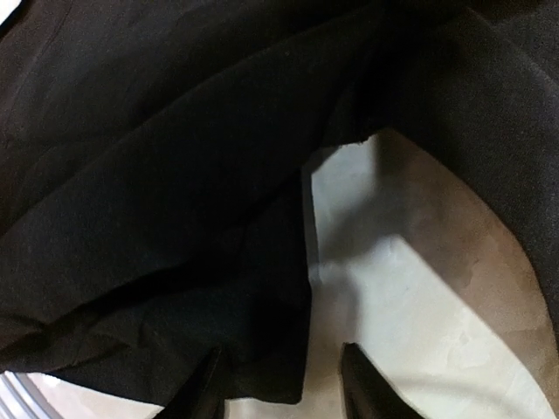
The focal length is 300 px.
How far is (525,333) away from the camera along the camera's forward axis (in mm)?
84

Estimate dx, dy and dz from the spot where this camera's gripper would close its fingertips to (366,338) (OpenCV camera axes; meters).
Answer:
(0.029, -0.007, 0.002)

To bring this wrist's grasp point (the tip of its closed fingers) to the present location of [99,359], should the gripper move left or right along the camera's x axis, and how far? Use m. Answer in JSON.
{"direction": "left", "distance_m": 0.081}

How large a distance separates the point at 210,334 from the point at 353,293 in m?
0.052

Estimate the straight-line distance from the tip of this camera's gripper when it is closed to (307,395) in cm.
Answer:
1.9

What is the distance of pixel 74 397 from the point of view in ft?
0.352

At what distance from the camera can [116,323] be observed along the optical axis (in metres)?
0.103

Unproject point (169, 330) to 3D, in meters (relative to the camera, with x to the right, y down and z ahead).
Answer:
(-0.041, 0.045, 0.098)

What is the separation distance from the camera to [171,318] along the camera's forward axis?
0.327 ft

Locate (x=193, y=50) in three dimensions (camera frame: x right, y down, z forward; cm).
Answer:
(-3.8, -6.9, 11.3)

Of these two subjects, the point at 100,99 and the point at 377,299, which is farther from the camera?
the point at 100,99

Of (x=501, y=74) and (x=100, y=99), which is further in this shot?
(x=100, y=99)

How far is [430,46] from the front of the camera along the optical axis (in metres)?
0.100

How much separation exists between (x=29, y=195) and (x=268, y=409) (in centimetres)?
16.3

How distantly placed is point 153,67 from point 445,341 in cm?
16.6

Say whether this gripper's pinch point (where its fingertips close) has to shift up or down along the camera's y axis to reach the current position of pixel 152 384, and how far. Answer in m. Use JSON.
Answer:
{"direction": "down", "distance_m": 0.018}

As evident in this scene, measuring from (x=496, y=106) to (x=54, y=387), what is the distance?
25.4 centimetres

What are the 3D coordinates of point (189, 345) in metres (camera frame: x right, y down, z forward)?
(-0.033, 0.049, 0.096)

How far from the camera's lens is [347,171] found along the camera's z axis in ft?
0.347

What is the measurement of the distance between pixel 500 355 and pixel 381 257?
0.067m

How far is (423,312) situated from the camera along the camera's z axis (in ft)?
0.307

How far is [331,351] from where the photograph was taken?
3.80 inches

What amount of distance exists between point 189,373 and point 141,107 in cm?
11.0

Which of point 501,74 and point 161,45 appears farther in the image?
point 161,45

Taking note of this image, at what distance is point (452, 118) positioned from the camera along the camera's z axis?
0.095 meters
